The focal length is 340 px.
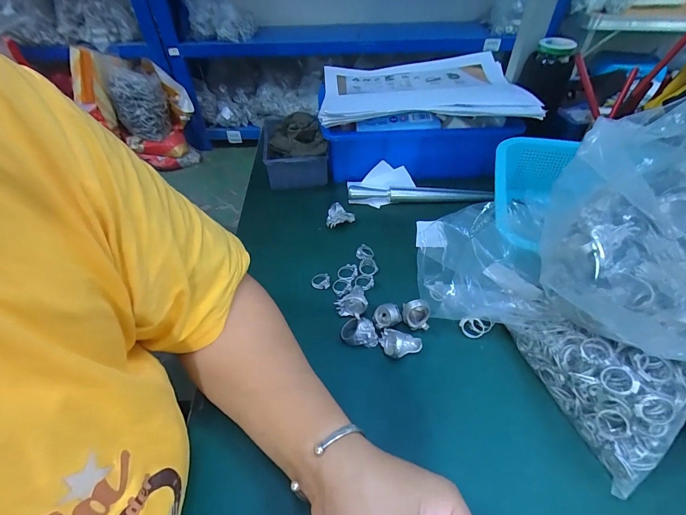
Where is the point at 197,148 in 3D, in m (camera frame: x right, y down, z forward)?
(-1.055, -0.785, 2.452)

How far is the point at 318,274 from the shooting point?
0.40 m

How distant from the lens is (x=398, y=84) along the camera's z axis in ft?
1.83

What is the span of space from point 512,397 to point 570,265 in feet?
0.42

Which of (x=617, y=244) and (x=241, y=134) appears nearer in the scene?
(x=617, y=244)

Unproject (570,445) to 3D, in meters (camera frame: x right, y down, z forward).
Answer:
(0.188, 0.156, 0.281)

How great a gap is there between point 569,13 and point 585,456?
1736 mm

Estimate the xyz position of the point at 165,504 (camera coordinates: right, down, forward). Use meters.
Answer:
(-0.103, 0.143, 0.197)

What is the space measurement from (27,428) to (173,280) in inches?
3.55

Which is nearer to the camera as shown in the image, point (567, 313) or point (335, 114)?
point (567, 313)

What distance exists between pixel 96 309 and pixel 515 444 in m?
0.32

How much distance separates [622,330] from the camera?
0.26m

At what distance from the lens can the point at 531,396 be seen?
0.31 metres

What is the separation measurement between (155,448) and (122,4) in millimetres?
2815

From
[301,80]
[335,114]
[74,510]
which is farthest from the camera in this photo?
[301,80]

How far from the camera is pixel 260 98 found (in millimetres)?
2482

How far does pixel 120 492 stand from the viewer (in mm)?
171

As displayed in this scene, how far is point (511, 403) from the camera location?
308 millimetres

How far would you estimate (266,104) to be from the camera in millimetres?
2511

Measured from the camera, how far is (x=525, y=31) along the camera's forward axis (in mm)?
484

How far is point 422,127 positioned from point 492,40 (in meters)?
1.40

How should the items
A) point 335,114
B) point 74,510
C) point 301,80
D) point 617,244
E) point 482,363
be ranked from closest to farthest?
point 74,510, point 617,244, point 482,363, point 335,114, point 301,80

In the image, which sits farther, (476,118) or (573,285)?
(476,118)
